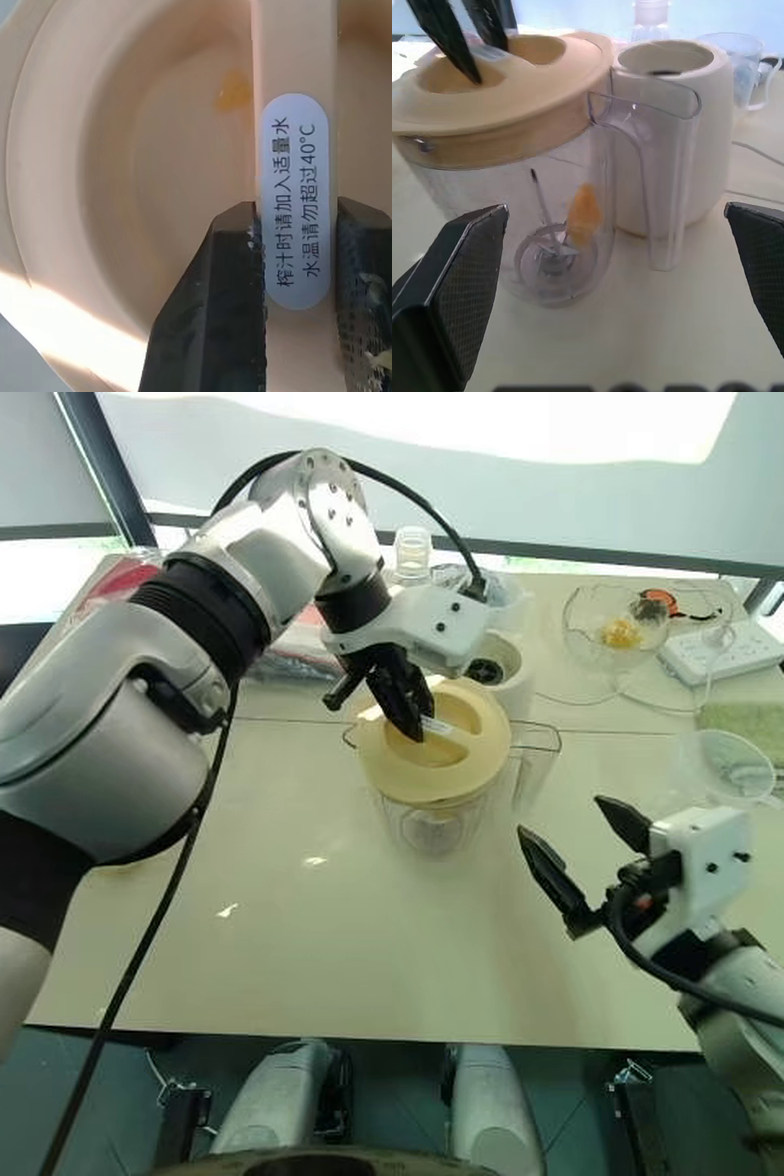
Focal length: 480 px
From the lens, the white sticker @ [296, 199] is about 8.6 cm away.
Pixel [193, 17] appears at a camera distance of 10.4 cm.
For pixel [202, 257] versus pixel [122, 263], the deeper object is pixel [122, 263].
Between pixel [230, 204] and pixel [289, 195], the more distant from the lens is pixel [230, 204].
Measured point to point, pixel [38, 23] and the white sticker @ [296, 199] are 6.7 cm apart.
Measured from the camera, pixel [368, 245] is 7.4 cm away.
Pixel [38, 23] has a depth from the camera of 10.5 cm.
